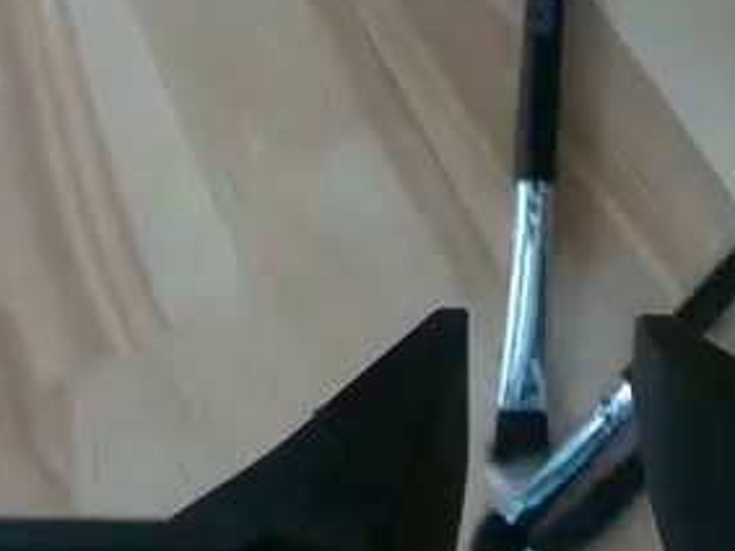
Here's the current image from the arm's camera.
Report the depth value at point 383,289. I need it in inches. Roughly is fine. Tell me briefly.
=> Seen from the camera, point 383,289 lies at a depth of 6 inches.
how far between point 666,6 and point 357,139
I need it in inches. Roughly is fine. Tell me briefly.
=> Measured in 3D, the distance from point 666,6 to point 357,139 is 3 inches.
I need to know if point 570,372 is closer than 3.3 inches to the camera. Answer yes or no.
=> no
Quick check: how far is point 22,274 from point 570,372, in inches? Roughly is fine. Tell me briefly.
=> Point 22,274 and point 570,372 are 4 inches apart.
